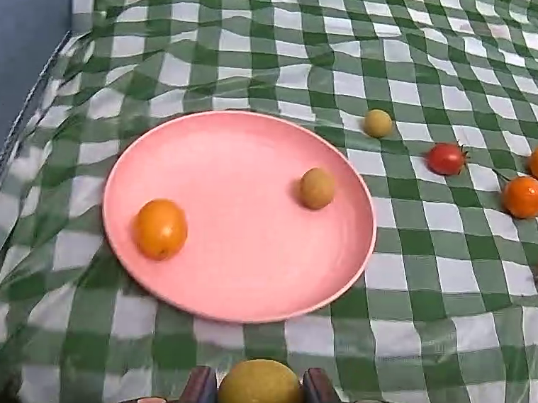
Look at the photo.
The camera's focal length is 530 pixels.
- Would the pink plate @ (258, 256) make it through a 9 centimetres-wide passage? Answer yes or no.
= no
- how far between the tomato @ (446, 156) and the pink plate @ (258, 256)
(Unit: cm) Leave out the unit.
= 21.2
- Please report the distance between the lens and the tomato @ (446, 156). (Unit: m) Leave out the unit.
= 0.464
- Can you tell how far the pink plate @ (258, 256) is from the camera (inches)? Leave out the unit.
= 15.2
